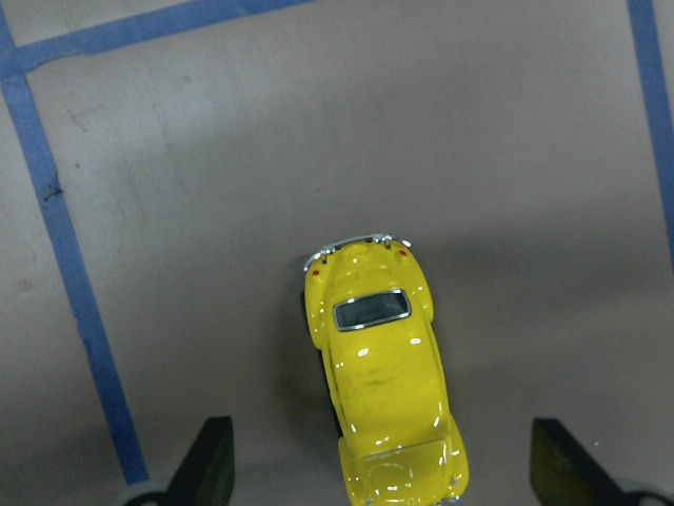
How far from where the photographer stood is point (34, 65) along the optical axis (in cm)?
16.8

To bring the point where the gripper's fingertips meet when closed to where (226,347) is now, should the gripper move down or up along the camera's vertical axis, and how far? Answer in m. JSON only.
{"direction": "up", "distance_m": 0.023}

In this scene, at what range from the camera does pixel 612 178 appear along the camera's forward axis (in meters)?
0.18

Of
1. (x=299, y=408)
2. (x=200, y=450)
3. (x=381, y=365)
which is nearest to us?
(x=200, y=450)

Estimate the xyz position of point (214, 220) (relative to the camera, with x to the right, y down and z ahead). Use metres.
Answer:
(-0.046, -0.011, 0.176)

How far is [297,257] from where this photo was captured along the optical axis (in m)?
0.18

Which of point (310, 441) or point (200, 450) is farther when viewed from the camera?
point (310, 441)

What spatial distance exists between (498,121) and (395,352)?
89mm

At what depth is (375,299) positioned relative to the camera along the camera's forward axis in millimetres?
161

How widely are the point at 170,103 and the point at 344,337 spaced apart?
10.1cm

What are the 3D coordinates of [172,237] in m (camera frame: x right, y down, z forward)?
(-0.061, -0.005, 0.176)

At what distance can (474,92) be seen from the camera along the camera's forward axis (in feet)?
0.56

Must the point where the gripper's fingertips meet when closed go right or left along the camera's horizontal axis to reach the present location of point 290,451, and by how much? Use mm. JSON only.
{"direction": "left", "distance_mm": 32}

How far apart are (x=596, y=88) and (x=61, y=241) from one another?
0.652ft

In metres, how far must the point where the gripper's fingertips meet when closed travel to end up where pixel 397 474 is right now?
0.02

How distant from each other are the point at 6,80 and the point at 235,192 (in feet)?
0.29

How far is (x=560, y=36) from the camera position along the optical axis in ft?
0.56

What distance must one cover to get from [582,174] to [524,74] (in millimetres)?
41

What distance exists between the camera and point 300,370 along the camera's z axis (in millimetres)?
183

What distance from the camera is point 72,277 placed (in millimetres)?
178

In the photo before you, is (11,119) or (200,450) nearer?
(200,450)

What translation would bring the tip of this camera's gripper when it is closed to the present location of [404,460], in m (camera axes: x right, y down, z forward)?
(0.009, 0.010, 0.001)

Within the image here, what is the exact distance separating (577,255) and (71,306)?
7.37 inches

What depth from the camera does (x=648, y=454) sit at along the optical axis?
0.621 ft

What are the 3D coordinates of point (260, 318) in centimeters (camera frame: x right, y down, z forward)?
(-3.0, 2.5, 18.0)

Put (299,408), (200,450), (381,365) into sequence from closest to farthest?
(200,450)
(381,365)
(299,408)
